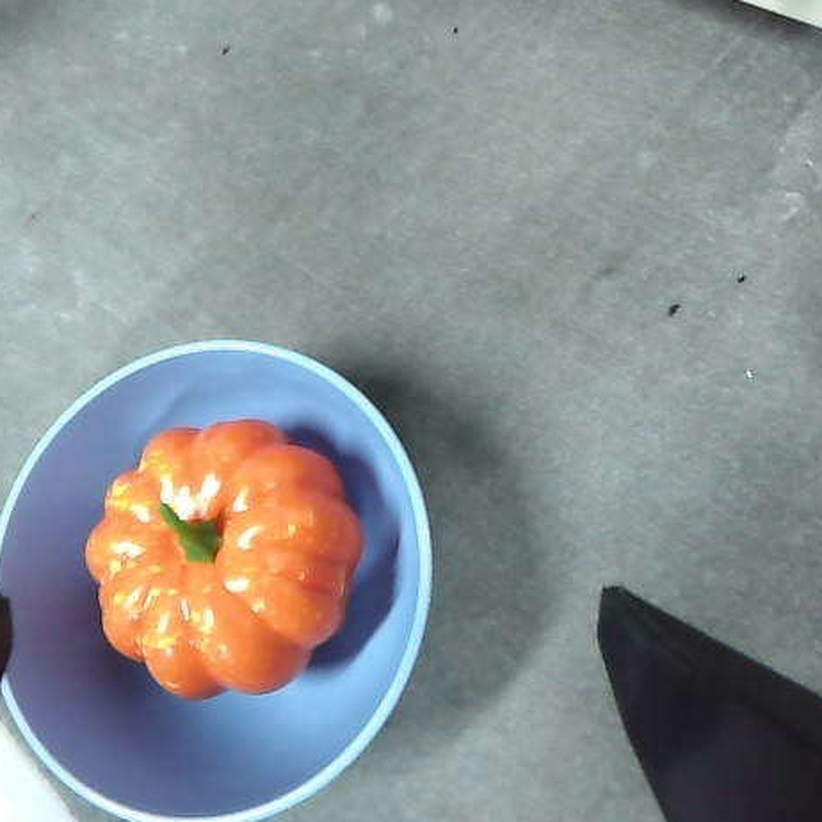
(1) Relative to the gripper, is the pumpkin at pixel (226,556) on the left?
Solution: yes
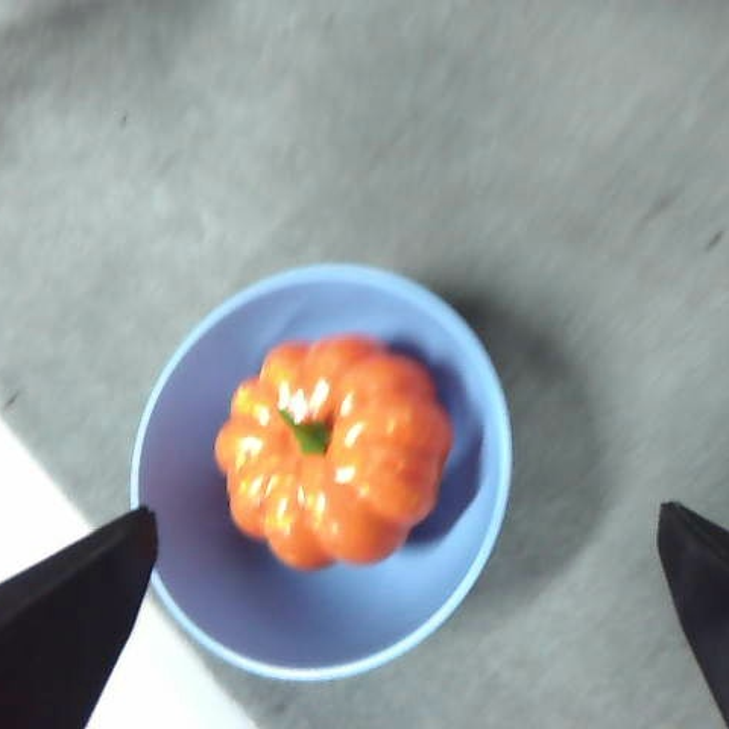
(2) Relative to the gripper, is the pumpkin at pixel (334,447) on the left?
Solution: yes
